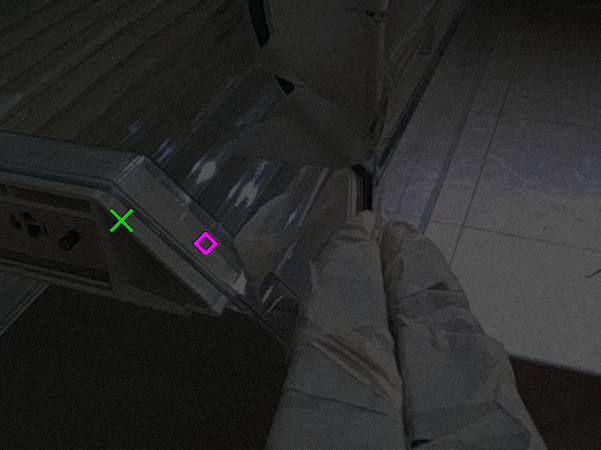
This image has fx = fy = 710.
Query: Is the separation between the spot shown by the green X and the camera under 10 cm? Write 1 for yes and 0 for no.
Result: 0
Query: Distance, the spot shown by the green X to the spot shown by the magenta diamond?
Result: 2.5 cm
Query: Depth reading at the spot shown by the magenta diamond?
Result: 21.2 cm
